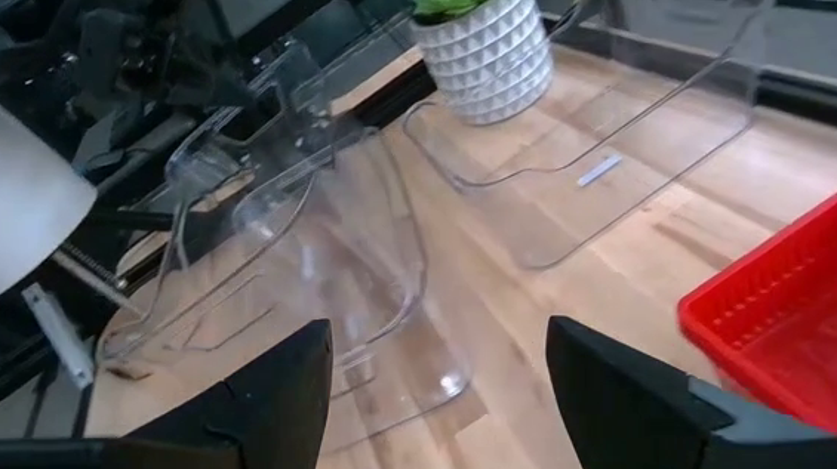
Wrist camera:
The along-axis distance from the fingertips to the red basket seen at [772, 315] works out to 14.7 centimeters.
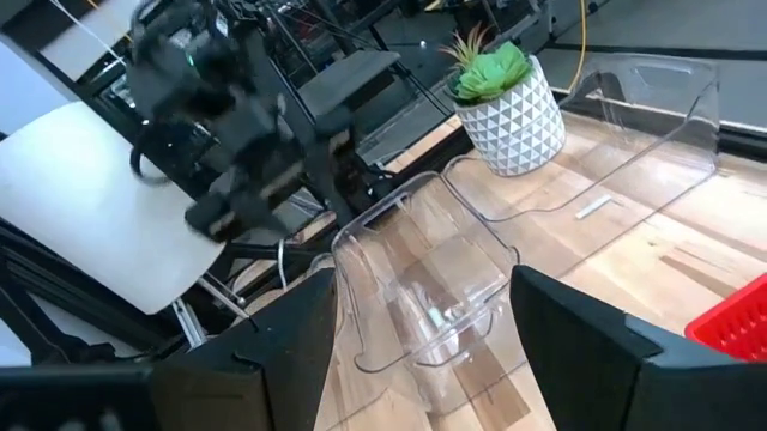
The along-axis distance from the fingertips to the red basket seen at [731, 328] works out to 11.2 centimeters.
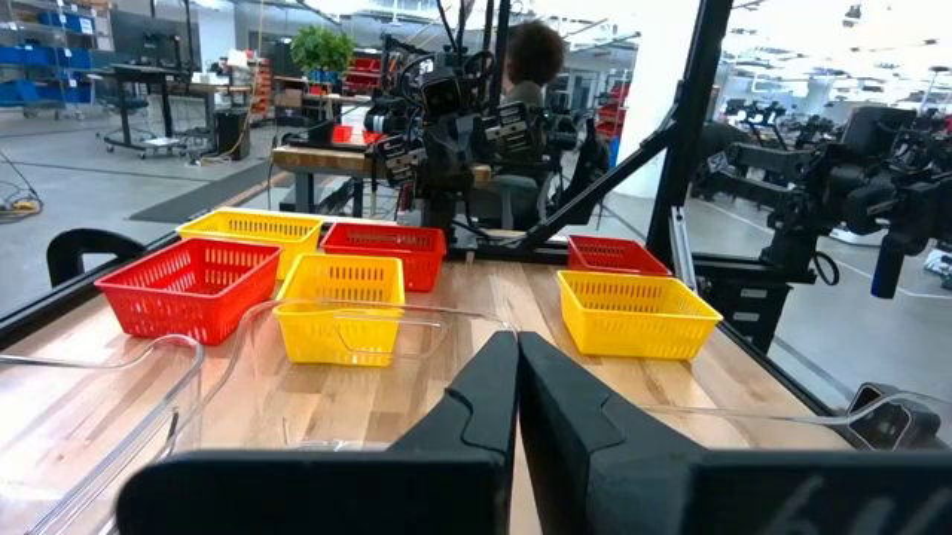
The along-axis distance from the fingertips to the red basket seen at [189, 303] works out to 29.5 centimeters.
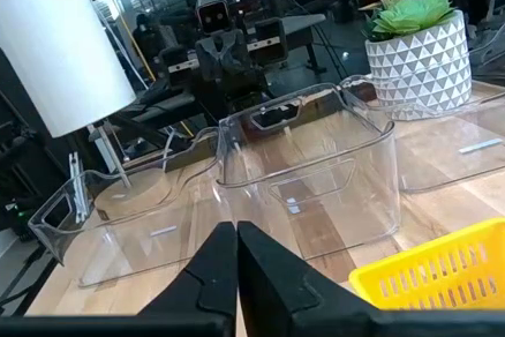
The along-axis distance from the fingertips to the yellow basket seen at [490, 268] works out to 12.7 centimeters.
